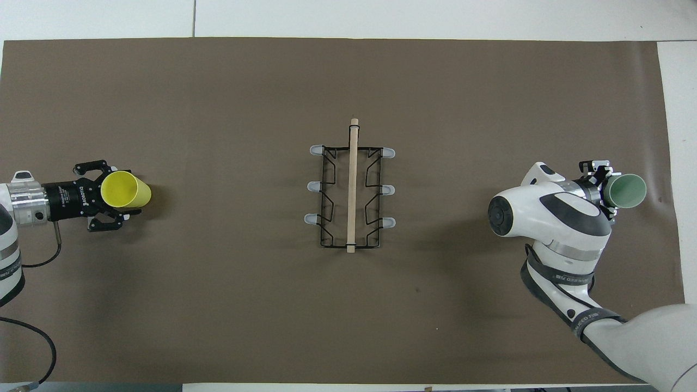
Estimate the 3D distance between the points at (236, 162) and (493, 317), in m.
0.681
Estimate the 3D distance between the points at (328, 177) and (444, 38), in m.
0.442
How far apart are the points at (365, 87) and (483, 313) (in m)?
0.583
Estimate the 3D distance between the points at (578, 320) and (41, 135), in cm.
115.9
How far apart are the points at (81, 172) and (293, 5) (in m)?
0.608
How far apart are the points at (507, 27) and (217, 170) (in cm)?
77.8
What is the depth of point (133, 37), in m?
0.908
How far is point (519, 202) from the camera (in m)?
0.615
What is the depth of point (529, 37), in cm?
90.3
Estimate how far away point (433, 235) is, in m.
0.848
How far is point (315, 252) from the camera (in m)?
0.844
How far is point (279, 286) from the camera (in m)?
0.837
